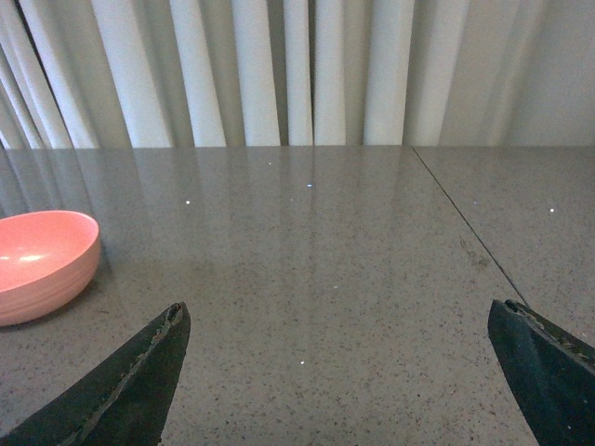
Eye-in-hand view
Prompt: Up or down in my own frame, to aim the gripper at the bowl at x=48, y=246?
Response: Down

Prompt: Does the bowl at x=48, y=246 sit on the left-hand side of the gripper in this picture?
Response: Yes

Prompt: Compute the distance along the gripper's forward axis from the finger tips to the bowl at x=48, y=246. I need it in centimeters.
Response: ~24.2 cm

